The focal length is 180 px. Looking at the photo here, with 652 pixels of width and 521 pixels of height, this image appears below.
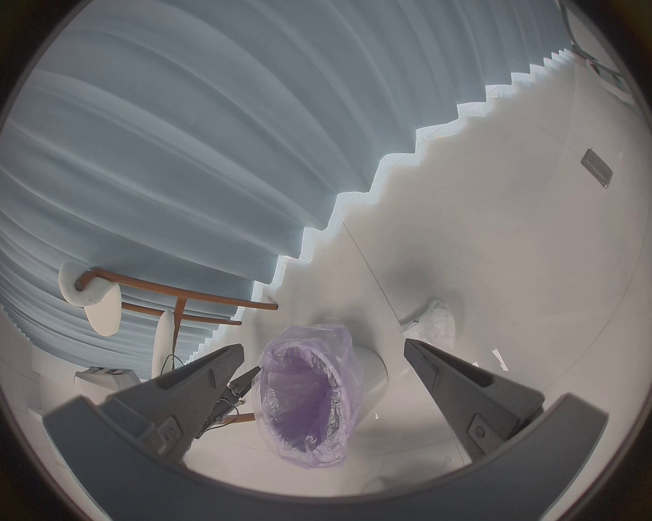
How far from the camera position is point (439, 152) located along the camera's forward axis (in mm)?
449

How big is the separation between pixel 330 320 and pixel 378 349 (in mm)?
184

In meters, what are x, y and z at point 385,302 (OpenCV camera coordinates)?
(0.164, 0.112, 0.461)

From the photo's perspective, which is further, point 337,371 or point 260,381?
point 260,381

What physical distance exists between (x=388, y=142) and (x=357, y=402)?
684 millimetres

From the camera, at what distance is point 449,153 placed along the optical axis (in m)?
0.425

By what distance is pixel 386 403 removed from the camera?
36.4 cm

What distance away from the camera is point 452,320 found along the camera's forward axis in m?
0.305

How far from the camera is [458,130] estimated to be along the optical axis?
0.411m

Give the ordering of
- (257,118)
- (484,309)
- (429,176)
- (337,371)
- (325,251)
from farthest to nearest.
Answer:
1. (325,251)
2. (429,176)
3. (257,118)
4. (484,309)
5. (337,371)

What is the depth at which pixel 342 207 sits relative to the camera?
26.16 inches

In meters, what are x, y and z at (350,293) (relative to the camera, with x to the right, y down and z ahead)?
(0.077, 0.100, 0.538)

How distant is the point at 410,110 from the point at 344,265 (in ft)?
1.823

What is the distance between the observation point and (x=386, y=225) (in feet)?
1.714

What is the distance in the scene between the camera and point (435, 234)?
0.417 meters

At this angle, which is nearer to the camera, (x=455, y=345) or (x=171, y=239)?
(x=455, y=345)

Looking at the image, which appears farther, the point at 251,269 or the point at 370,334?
the point at 251,269

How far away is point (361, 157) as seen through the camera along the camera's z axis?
1.611 ft

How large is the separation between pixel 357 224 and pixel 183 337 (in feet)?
4.565

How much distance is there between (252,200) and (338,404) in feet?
1.882

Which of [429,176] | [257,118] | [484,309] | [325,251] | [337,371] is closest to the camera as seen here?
[337,371]

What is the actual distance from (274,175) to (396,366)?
23.76 inches

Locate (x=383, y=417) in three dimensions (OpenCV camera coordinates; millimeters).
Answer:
(152, 409, 352)
